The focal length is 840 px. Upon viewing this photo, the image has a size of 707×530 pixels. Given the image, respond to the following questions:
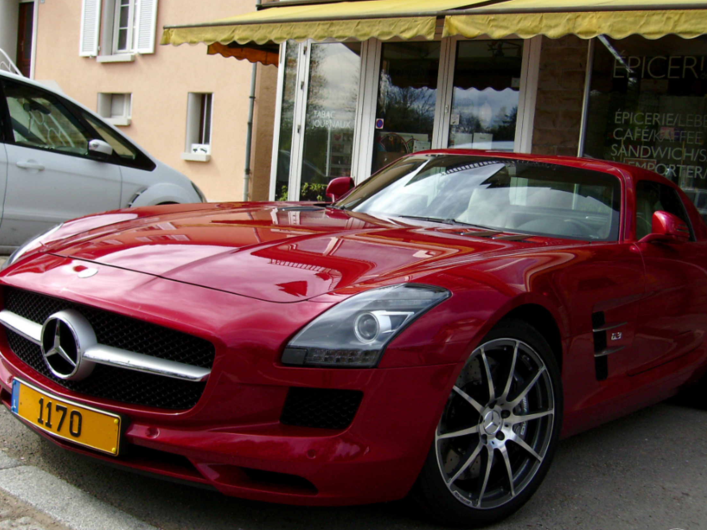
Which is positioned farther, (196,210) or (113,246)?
(196,210)

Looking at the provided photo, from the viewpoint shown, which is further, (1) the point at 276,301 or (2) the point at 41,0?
(2) the point at 41,0

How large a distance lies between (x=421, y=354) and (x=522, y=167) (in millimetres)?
2000

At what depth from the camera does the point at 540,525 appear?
288cm

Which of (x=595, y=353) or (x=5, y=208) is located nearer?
(x=595, y=353)

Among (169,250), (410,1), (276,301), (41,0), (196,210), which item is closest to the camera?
(276,301)

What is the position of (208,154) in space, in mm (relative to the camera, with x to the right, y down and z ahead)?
(-2486, -1888, 14454)

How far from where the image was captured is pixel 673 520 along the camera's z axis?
3.07 m

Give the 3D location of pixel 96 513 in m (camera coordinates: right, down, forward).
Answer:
(-0.81, 0.78, 2.64)

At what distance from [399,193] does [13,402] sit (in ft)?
7.01

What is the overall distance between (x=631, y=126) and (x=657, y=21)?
255 centimetres

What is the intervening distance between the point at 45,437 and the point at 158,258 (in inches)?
26.7

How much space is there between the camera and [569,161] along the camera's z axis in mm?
4245

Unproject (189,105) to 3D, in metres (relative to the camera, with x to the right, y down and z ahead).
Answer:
(-2.88, -2.79, 14.80)

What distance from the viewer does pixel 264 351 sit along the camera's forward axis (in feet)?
7.71

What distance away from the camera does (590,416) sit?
335 cm

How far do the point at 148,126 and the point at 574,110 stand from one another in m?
8.74

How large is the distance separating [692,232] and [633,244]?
39.9 inches

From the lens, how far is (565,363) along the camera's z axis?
3.07 m

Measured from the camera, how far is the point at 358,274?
8.71 feet

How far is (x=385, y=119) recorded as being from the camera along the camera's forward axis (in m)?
10.8

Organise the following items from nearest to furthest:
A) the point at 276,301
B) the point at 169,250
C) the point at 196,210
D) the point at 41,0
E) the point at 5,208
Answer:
the point at 276,301
the point at 169,250
the point at 196,210
the point at 5,208
the point at 41,0

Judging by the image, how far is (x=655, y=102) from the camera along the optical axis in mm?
8729
